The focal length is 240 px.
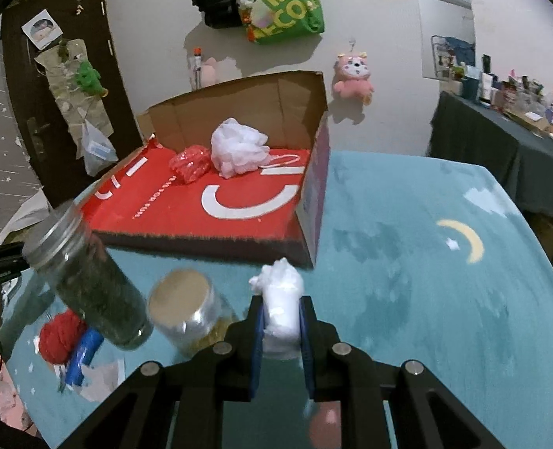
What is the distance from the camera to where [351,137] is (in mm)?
1138

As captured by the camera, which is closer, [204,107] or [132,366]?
[132,366]

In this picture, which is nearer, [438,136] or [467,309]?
[467,309]

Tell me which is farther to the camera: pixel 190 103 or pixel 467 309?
pixel 190 103

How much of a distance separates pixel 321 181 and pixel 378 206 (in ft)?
0.24

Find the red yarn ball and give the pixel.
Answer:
[60, 335]

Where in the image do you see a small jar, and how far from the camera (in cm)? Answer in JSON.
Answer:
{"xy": [190, 312], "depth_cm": 10.2}

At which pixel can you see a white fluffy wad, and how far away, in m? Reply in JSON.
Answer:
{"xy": [282, 300], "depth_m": 0.103}

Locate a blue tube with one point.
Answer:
[84, 353]

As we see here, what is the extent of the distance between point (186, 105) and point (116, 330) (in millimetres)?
396

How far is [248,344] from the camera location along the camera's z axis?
76mm

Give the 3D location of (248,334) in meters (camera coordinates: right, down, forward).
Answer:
(-0.010, 0.041, 0.082)

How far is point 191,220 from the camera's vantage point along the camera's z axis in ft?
0.94

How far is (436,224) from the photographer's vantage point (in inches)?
8.75

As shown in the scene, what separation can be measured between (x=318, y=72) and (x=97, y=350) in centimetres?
43.4

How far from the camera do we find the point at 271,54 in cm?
95.2

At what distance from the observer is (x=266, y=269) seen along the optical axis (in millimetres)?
129

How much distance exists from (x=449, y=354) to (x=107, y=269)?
25.9 cm

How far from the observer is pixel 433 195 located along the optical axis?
262 mm

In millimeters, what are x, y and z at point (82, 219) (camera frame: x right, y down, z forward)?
(-134, -7, 126)

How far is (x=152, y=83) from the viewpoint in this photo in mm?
1163
